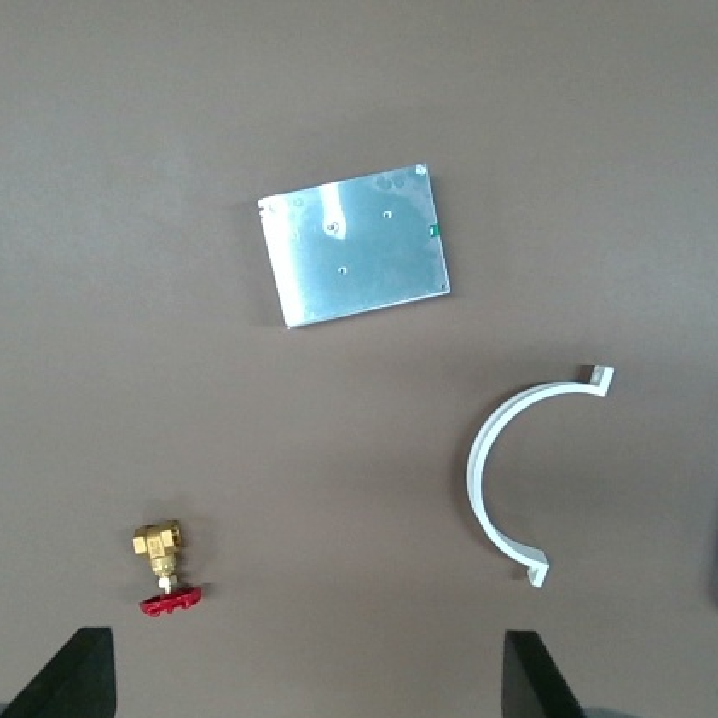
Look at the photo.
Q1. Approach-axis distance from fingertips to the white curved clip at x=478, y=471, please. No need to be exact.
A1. About 39 centimeters

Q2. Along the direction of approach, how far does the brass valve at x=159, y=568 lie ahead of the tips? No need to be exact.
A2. About 39 centimeters

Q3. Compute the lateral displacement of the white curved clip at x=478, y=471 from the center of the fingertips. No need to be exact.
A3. Right 12 centimeters

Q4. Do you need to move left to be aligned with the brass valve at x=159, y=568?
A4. Yes

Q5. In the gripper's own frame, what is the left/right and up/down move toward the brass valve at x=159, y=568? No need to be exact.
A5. Left 15 centimeters; down 10 centimeters

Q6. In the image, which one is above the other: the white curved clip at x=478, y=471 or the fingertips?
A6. The white curved clip at x=478, y=471

